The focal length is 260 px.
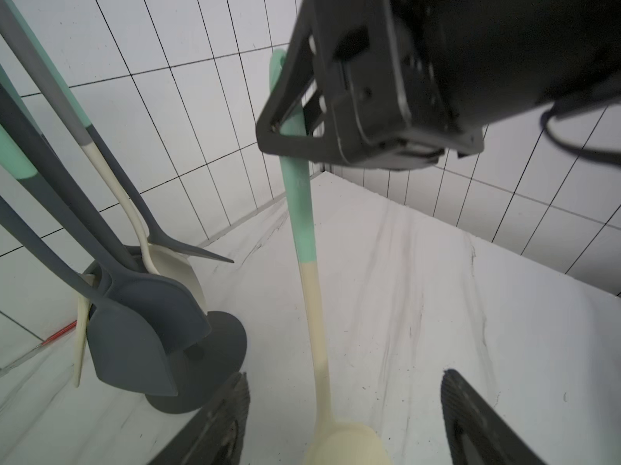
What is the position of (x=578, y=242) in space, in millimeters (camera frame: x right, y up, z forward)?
(464, -16, 402)

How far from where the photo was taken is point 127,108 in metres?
0.439

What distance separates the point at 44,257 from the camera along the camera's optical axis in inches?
8.89

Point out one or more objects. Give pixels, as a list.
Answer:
- spatula (313, 318)

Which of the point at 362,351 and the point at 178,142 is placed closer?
the point at 362,351

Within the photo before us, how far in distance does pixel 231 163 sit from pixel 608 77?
1.966ft

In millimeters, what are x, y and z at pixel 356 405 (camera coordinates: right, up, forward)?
(59, -203, 322)

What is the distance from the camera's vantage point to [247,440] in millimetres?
313

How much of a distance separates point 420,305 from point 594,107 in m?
0.382

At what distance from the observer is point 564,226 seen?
408 mm

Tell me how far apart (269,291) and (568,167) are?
51.5 cm

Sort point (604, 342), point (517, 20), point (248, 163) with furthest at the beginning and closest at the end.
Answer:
point (248, 163) > point (604, 342) > point (517, 20)

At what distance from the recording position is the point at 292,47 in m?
0.107

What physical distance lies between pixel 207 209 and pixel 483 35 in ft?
1.967

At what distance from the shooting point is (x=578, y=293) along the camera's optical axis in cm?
38.3

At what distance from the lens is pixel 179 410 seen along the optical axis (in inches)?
13.57

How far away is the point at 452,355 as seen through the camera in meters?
0.346

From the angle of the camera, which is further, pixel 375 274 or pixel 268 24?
pixel 268 24
